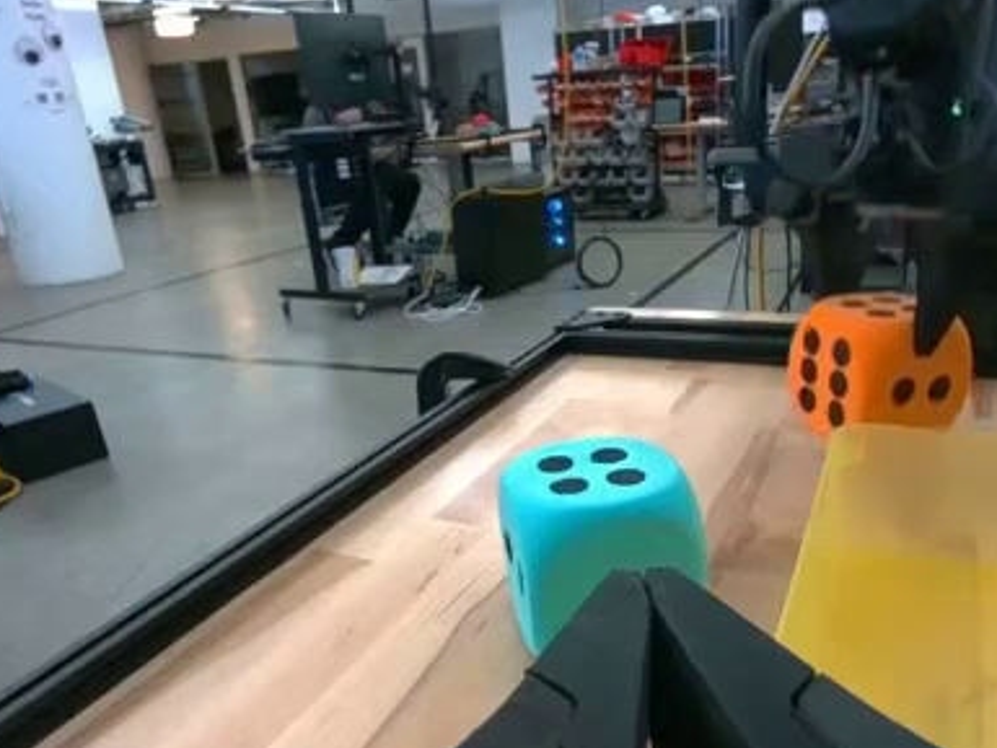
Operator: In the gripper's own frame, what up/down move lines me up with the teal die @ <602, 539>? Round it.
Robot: Down: 0.10 metres.
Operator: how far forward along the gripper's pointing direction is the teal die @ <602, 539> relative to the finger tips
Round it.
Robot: About 0.22 metres.
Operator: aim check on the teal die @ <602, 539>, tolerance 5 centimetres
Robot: No
